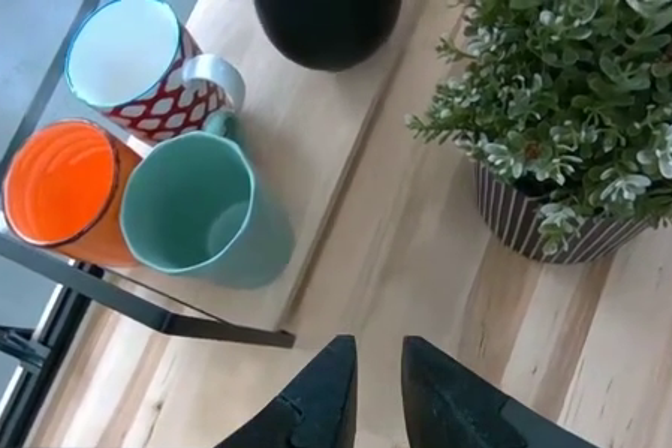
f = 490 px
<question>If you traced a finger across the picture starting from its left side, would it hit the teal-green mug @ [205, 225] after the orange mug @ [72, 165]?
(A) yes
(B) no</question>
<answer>(A)</answer>
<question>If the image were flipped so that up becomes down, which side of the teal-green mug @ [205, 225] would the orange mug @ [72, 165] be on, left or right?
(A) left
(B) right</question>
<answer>(A)</answer>
